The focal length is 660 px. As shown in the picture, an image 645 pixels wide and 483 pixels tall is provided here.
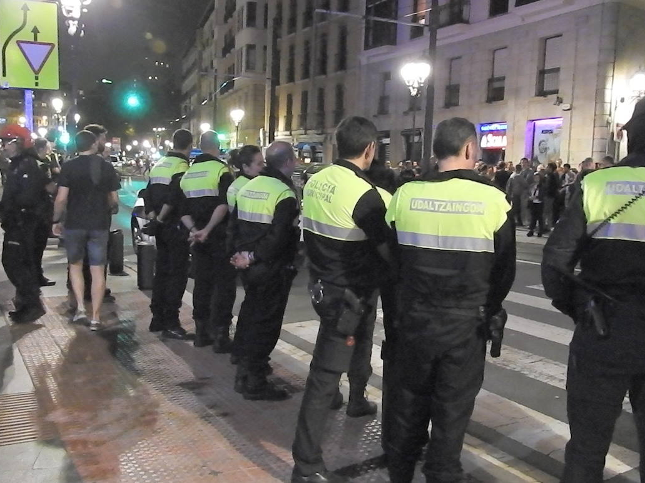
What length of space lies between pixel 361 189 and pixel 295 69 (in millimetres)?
41344

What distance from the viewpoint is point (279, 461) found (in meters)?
3.96

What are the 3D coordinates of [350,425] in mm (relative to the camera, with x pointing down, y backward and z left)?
(1261, -4500, -188)

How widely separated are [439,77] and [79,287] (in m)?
23.9

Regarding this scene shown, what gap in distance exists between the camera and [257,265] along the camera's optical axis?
4.76m

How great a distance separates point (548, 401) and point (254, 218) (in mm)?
2663

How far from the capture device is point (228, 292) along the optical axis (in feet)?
19.6

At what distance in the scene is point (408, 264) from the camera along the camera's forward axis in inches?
126

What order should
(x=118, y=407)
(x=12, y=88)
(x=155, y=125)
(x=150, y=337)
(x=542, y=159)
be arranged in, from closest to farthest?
1. (x=118, y=407)
2. (x=150, y=337)
3. (x=12, y=88)
4. (x=542, y=159)
5. (x=155, y=125)

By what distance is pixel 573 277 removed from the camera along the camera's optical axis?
290 centimetres

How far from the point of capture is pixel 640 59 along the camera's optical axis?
22167mm

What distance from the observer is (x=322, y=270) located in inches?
144

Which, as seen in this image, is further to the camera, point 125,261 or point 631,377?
point 125,261

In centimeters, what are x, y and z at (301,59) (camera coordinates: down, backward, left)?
(-1168, -4225, 133)

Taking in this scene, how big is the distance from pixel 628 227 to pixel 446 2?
2678 cm

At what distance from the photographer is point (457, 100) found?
27.3 meters

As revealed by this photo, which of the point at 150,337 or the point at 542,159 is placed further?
the point at 542,159

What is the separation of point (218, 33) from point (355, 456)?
61959mm

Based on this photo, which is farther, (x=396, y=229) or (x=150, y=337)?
(x=150, y=337)

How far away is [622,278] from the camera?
2773 mm

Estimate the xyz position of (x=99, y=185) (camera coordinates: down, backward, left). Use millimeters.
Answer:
(-558, -6528, 2214)

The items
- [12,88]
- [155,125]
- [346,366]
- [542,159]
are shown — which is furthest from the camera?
[155,125]

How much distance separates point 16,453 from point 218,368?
1942mm
